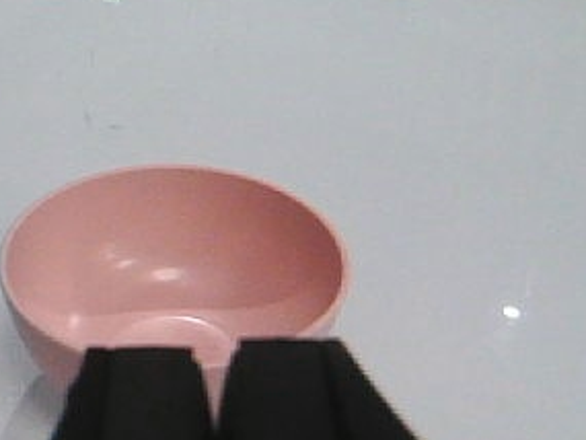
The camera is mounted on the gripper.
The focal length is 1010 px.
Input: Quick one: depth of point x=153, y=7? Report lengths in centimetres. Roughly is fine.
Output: Around 77 centimetres.
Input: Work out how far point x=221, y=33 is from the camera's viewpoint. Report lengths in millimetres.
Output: Its depth is about 731 millimetres.
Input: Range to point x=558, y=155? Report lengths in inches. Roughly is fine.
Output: It's about 24 inches away.
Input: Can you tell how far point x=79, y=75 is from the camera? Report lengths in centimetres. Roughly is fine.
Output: Looks like 66 centimetres.
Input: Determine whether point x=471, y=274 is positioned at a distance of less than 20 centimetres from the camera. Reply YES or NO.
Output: NO
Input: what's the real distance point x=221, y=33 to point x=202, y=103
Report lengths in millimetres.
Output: Approximately 113 millimetres.
